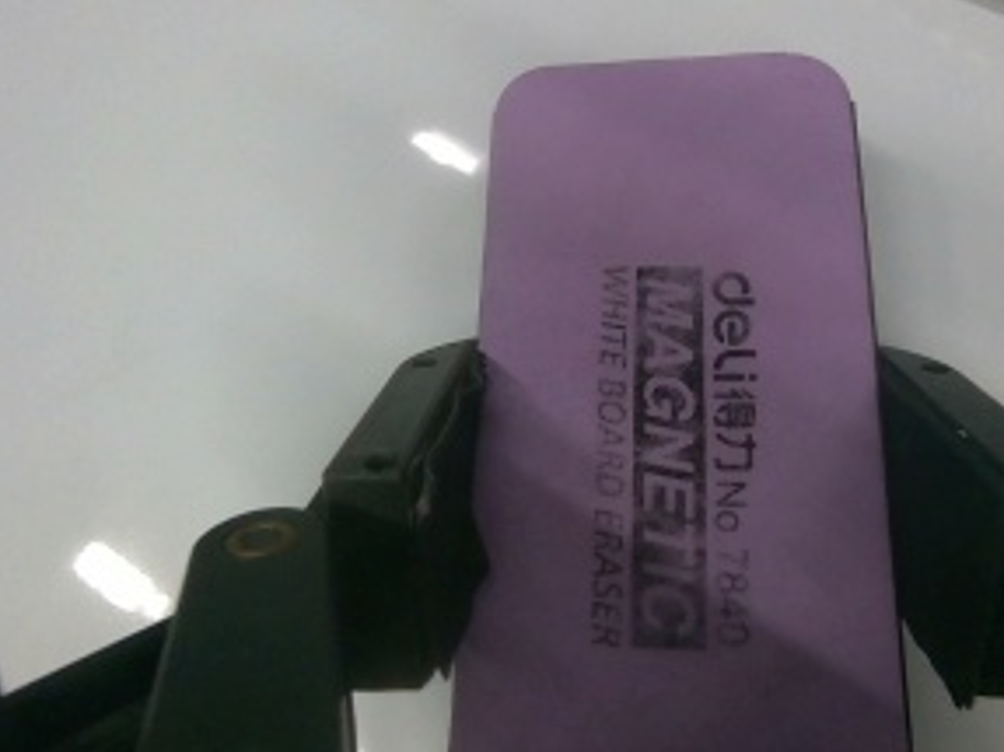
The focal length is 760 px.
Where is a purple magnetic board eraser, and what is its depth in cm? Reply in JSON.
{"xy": [680, 652], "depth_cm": 7.8}
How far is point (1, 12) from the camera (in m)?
0.16
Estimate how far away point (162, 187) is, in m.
0.14
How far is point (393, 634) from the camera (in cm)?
7.3
